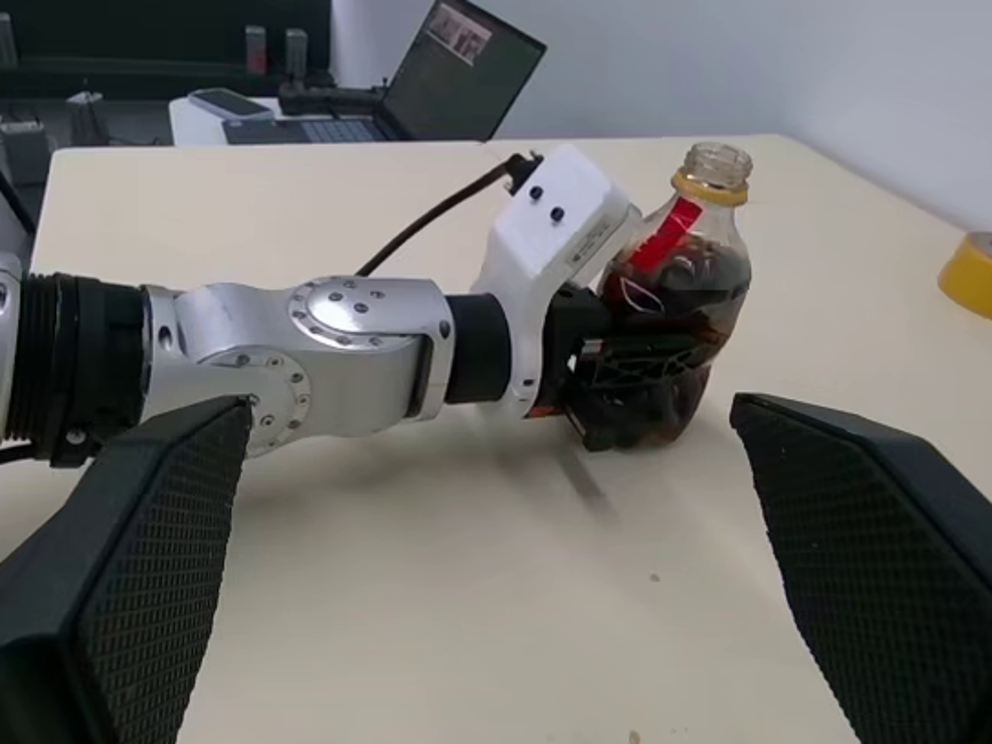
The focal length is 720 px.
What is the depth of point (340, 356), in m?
0.26
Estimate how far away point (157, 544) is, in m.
0.07
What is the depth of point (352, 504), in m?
0.32
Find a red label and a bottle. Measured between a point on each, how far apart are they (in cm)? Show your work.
Red label: at (661, 243), depth: about 29.9 cm
Bottle: at (673, 289), depth: about 29.9 cm
Gap across the image: about 2.0 cm
Depth gap = 29.9 - 29.9 = 0.0 cm
Distance = sqrt(gap across the image^2 + depth gap^2) = sqrt(2.0^2 + 0.0^2) = 2.0 cm
